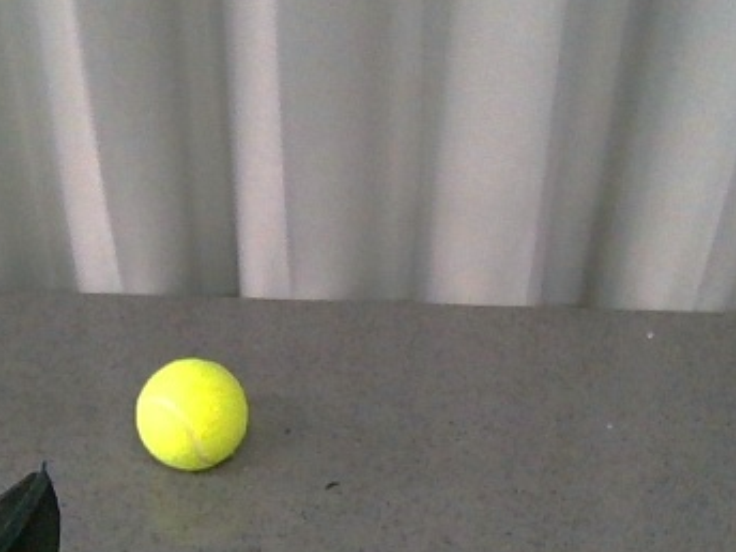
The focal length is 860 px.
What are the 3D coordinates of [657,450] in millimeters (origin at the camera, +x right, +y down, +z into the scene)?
(192, 116, 567)

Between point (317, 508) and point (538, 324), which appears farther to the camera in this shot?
point (538, 324)

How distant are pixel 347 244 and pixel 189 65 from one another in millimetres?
194

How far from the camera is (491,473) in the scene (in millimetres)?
539

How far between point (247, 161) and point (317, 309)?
0.454ft

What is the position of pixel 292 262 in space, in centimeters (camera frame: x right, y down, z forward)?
(-6.4, -1.1, 71.3)

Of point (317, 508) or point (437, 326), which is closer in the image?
point (317, 508)

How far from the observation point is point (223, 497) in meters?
0.509

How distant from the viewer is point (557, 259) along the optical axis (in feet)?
2.449

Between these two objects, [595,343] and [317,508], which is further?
[595,343]

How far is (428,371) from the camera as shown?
645 millimetres

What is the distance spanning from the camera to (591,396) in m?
0.621

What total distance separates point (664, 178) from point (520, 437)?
259 millimetres

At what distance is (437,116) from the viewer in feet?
2.226

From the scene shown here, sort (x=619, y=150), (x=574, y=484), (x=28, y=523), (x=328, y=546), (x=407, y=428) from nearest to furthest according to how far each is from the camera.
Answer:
(x=28, y=523), (x=328, y=546), (x=574, y=484), (x=407, y=428), (x=619, y=150)

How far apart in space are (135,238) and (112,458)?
0.232 meters

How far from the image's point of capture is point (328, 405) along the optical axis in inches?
23.60

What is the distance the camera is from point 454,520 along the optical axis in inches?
19.68

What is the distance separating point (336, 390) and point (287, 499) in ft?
0.396

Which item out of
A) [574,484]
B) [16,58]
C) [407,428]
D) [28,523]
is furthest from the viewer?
[16,58]

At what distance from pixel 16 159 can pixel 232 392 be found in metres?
0.333

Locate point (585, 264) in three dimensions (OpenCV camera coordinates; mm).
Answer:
(191, -10, 764)

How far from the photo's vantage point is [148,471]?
1.732 feet
